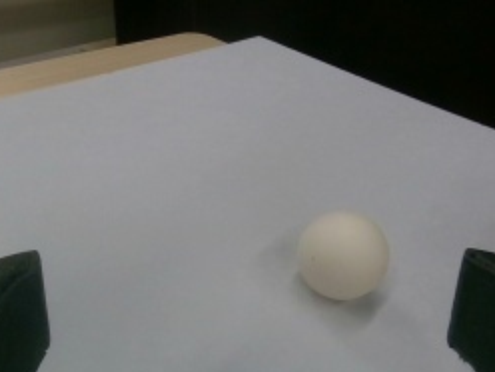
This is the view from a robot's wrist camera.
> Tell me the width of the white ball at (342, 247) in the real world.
Looks like 1.5 inches.
